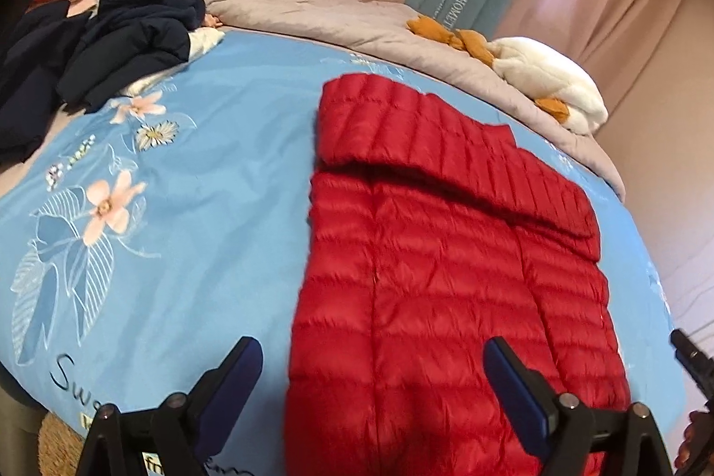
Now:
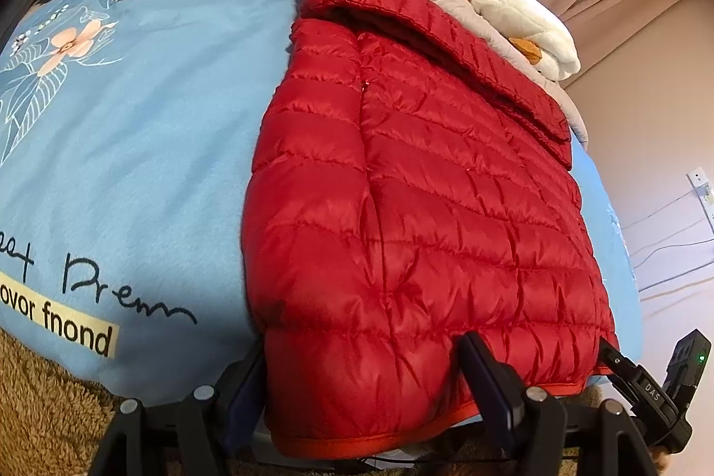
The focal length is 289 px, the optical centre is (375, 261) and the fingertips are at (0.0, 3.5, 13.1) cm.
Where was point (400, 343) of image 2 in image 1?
out of view
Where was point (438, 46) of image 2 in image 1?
[451, 184]
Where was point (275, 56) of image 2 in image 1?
[296, 234]
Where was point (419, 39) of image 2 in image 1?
[432, 179]
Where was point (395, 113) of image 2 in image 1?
[404, 300]
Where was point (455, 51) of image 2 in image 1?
[469, 187]
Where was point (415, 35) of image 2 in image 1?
[428, 176]
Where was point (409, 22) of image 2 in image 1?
[419, 169]
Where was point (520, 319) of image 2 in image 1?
[500, 469]
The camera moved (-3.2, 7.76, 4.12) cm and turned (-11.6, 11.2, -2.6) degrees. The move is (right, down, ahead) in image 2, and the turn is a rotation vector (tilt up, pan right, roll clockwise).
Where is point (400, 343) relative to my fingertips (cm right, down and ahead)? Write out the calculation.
Same point in image 1: out of view, so can't triangulate
Estimated depth ≈ 9.4 cm
Right of the camera = (x - centre x) * depth / focal length = (400 - 375) * 9.4 / 289 = 0.8 cm
Down from the camera = (y - centre y) * depth / focal length = (343 - 261) * 9.4 / 289 = 2.7 cm
From the fingertips = (right, down, depth) - fingertips = (0.8, 2.7, 9.4) - (0.0, 3.5, 13.1) = (0.8, -0.8, -3.7) cm
Between the fingers? maybe
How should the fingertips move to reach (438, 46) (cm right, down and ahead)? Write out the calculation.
Same point in image 1: (451, 184)
Lens distortion: too large to triangulate
Estimated depth ≈ 21.1 cm
Right of the camera ≈ 5.8 cm
Down from the camera ≈ -20.2 cm
From the fingertips = (right, down, depth) - fingertips = (5.8, -20.2, 21.1) - (0.0, 3.5, 13.1) = (5.8, -23.7, 8.0) cm
Between the fingers? no
